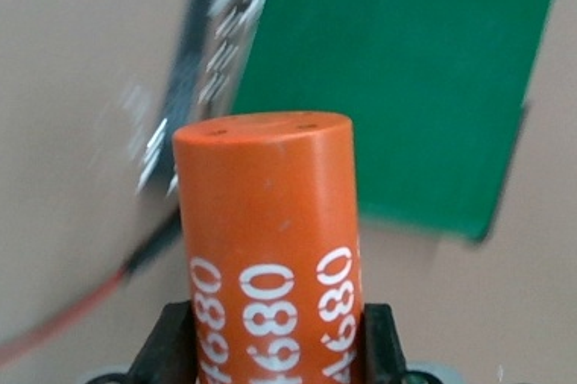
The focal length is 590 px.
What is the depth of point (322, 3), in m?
0.263
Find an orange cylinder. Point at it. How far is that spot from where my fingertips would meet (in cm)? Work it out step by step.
Where the fingertips would meet: at (279, 335), depth ≈ 16.4 cm
Orange cylinder: at (269, 208), depth ≈ 12.7 cm
Ahead = object depth - fingertip depth = 12.7 - 16.4 = -3.7 cm
Right of the fingertips ≈ 0.0 cm
Down from the fingertips ≈ -4.2 cm
Total distance = sqrt(ahead^2 + right^2 + down^2) = sqrt((-3.7)^2 + 0.0^2 + (-4.2)^2) = 5.6 cm
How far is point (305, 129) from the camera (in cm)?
13.2
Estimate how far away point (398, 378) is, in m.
0.117
